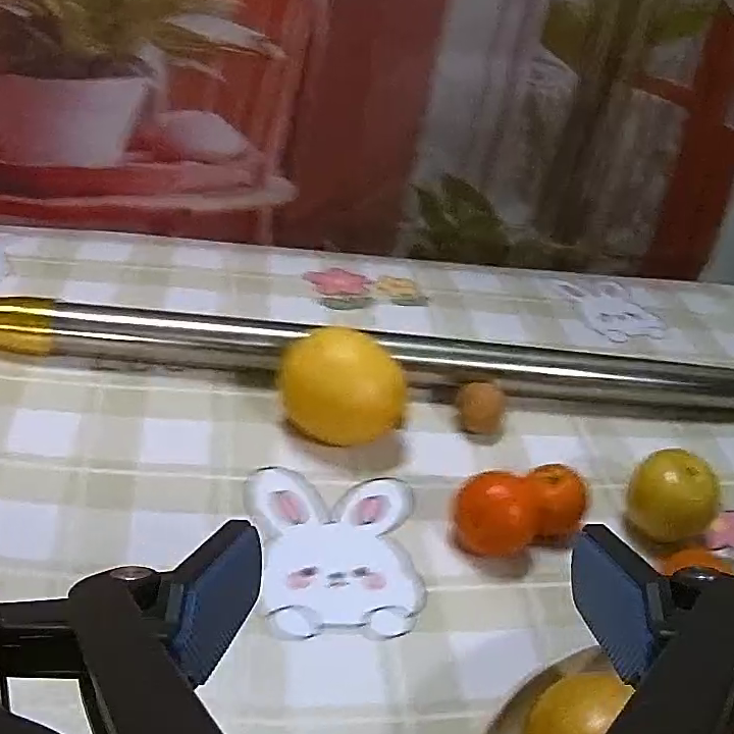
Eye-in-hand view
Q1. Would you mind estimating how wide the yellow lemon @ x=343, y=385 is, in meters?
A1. 0.061

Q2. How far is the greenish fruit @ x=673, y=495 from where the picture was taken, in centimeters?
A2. 33.1

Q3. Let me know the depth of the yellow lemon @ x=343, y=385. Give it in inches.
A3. 13.5

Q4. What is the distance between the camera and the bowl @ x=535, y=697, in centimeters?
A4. 24.4

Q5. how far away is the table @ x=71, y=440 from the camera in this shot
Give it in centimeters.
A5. 33.0

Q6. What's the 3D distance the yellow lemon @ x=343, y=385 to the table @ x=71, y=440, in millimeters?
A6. 132

